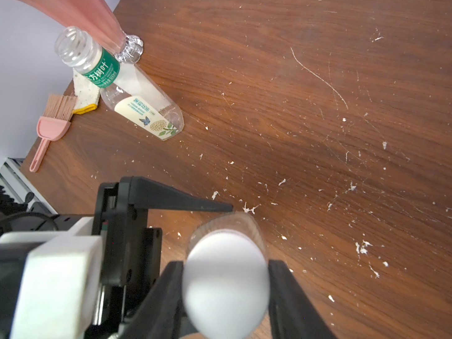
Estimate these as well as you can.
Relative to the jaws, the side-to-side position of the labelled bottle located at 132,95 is 0.12 m to the left.
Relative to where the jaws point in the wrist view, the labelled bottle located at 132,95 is 0.03 m up.
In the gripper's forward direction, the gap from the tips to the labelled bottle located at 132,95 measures 0.23 m.
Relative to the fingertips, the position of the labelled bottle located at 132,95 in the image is higher.
